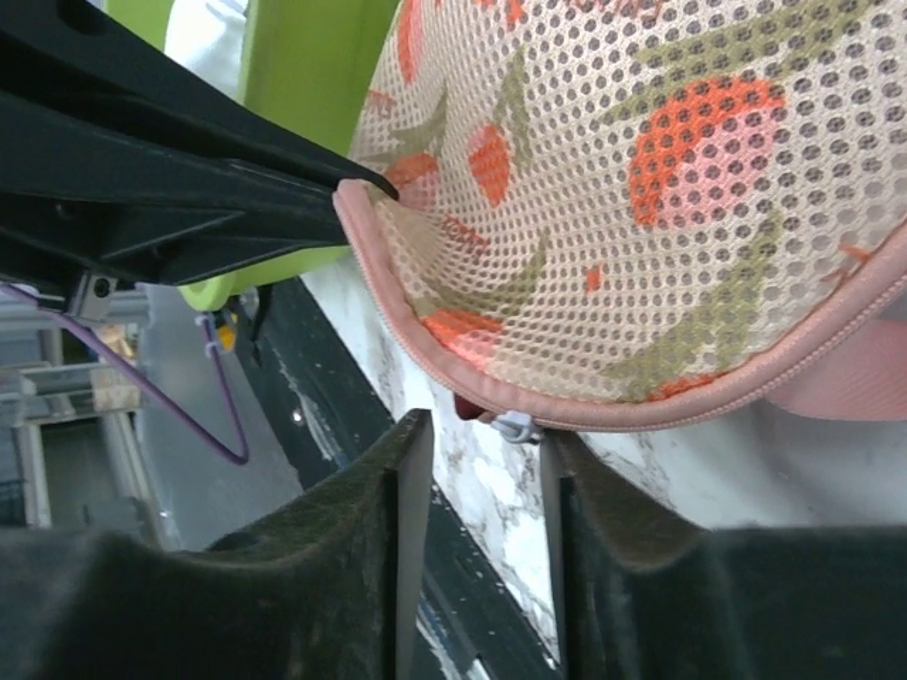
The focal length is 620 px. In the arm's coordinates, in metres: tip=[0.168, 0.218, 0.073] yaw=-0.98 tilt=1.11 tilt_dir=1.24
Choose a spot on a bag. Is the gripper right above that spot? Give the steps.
Bag: at (689, 170)
Spot straight below the gripper: (483, 419)
Gap right in the image ≈ 0.056 m
Gap up in the image ≈ 0.051 m
Image right, in the arm's axes = (cos(yaw), sin(yaw)) = (cos(-0.98), sin(-0.98)) = (0.557, -0.830)
Image up, in the arm's axes = (-sin(yaw), cos(yaw)) = (0.830, 0.557)
Move = gap right × image right + gap up × image up = 0.056 × (0.557, -0.830) + 0.051 × (0.830, 0.557) = (0.074, -0.018) m
Target = tip + move = (0.168, 0.218) + (0.074, -0.018) = (0.242, 0.200) m
Length of the move = √(0.074² + (-0.018)²) = 0.076 m
Lined up (within 0.02 m)? 0.076 ≥ 0.02, so no
